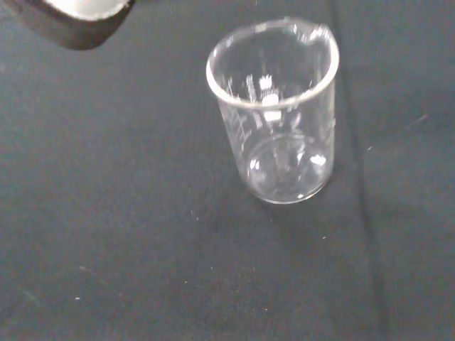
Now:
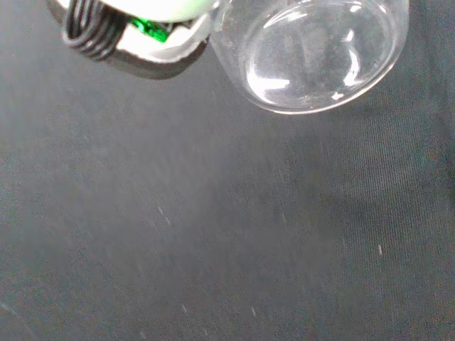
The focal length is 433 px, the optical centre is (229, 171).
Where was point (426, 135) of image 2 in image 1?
[348, 180]
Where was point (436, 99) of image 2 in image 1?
[354, 160]
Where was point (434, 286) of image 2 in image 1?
[347, 259]
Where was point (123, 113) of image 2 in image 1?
[160, 148]
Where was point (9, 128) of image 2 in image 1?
[70, 150]
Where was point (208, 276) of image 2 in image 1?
[225, 252]
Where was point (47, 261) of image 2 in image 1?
[115, 241]
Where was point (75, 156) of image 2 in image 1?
[126, 174]
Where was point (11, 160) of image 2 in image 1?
[76, 173]
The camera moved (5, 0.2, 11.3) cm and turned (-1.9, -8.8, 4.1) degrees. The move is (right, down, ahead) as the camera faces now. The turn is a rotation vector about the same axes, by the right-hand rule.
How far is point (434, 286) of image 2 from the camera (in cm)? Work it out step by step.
Same point in image 1: (347, 259)
Lens distortion: small
With the camera's turn undone = (347, 259) rotated by (1.9, 8.8, -4.1) degrees = (427, 237)
Parallax in y = 237 - 286 = -49 px
Pixels from centre = 237 - 171 = 66 px
Depth = (focal length * move down - pixels from centre * move ahead) / parallax = (433 * 0.2 - 66 * 11.3) / (-49) = (86.6 - 745.8) / (-49) = -659.2 / (-49) = 13.5 cm
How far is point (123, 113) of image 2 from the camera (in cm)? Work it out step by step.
Same point in image 1: (160, 148)
Lens distortion: small
With the camera's turn undone = (160, 148) rotated by (1.9, 8.8, -4.1) degrees = (225, 137)
Parallax in x = 225 - 123 = 102 px
Pixels from centre = 225 - 229 = -4 px
Depth = (focal length * move right - pixels from centre * move ahead) / parallax = (433 * 5 - (-4) * 11.3) / 102 = (2165 - (-45.2)) / 102 = 2210.2 / 102 = 21.7 cm
